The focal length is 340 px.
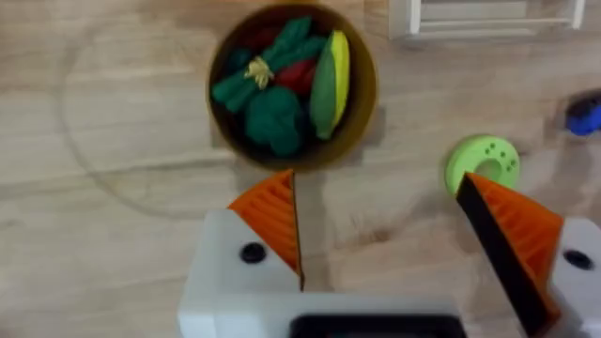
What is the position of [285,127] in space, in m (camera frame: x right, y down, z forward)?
(-0.011, -0.038, 0.283)

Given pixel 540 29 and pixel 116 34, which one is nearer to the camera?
pixel 116 34

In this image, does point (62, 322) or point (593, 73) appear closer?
point (62, 322)

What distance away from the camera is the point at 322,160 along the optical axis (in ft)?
1.007

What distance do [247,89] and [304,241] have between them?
0.700ft

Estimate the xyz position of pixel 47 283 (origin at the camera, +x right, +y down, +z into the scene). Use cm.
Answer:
(-27.8, 12.3, 37.9)

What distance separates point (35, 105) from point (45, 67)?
0.039 meters

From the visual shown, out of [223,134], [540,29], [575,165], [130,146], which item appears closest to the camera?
[223,134]

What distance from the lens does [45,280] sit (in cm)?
37.7

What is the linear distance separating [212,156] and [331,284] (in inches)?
8.72

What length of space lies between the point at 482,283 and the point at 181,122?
1.474ft

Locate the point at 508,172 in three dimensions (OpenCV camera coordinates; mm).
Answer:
(255, 0, 414)

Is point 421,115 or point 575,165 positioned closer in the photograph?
point 421,115

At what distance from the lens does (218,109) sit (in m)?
0.277

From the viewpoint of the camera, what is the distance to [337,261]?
432 mm

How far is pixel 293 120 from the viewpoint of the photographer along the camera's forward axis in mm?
285

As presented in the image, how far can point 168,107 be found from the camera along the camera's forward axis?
1.151 ft

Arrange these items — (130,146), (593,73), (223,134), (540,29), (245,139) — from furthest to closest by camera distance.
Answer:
(593,73) → (540,29) → (130,146) → (245,139) → (223,134)

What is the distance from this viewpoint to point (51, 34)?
317 mm

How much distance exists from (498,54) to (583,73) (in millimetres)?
122

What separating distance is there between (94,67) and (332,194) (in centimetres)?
28.1

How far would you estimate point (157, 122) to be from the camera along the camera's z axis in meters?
0.353

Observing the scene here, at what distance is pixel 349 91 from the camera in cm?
32.3
